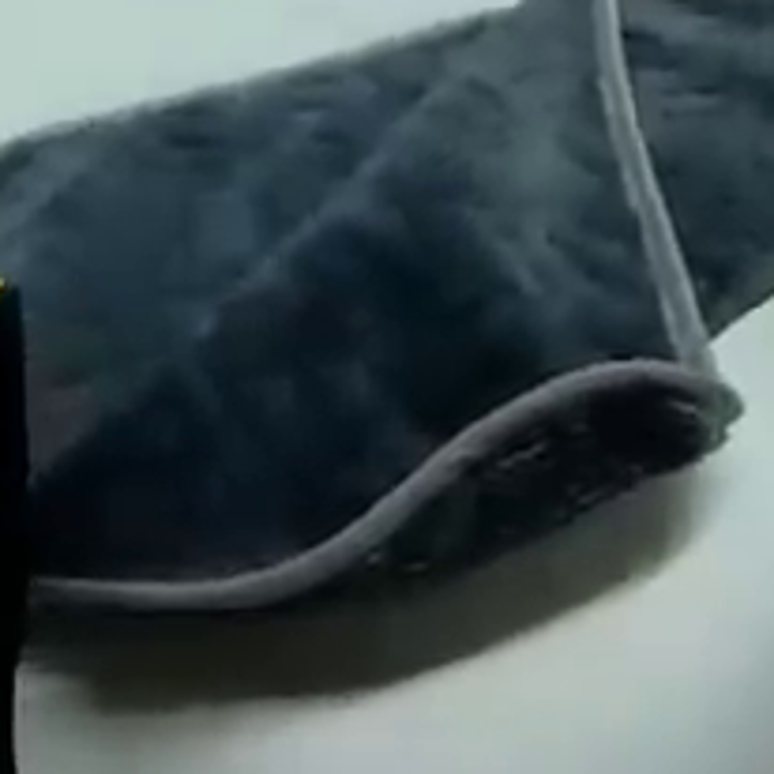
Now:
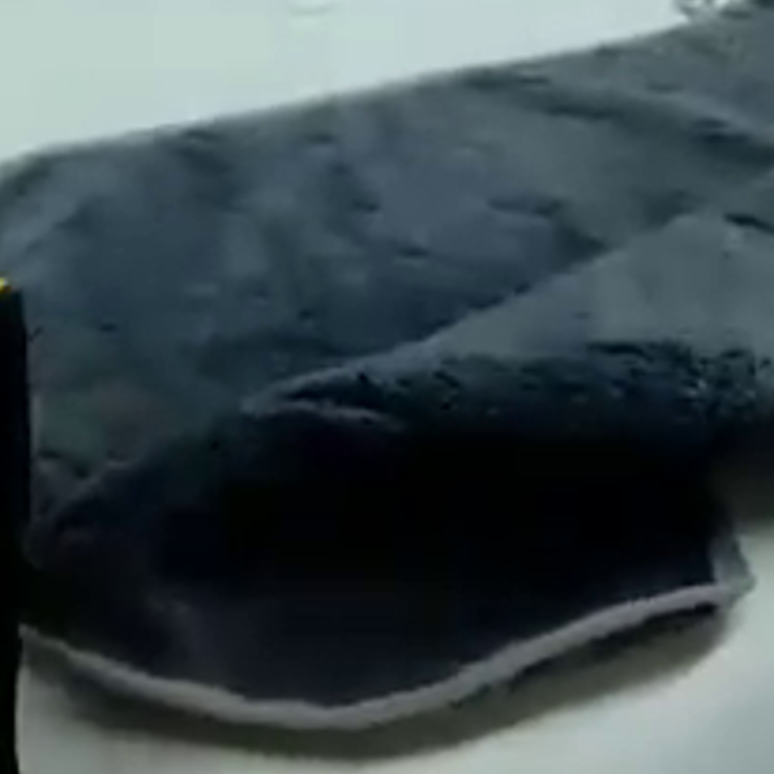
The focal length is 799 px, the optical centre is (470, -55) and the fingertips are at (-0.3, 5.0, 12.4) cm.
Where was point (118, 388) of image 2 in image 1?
[107, 378]
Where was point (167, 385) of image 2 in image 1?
[155, 369]
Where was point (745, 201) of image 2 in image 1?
[731, 145]
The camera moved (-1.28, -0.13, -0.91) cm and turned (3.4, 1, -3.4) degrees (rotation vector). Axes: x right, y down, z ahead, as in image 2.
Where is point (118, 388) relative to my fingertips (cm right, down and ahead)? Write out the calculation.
Match in image 1: (107, 378)
Lens distortion: too large to triangulate
Depth ≈ 15.6 cm
Right of the camera ≈ -8.4 cm
Down from the camera ≈ 10.6 cm
From the fingertips = (right, down, depth) - fingertips = (-8.4, 10.6, 15.6) - (-0.3, 5.0, 12.4) = (-8.1, 5.6, 3.2) cm
Between the fingers? no
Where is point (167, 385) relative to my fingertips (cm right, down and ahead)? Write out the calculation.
Match in image 1: (155, 369)
Lens distortion: too large to triangulate
Depth ≈ 16.0 cm
Right of the camera ≈ -7.2 cm
Down from the camera ≈ 10.5 cm
From the fingertips = (right, down, depth) - fingertips = (-7.2, 10.5, 16.0) - (-0.3, 5.0, 12.4) = (-6.9, 5.5, 3.6) cm
Between the fingers? no
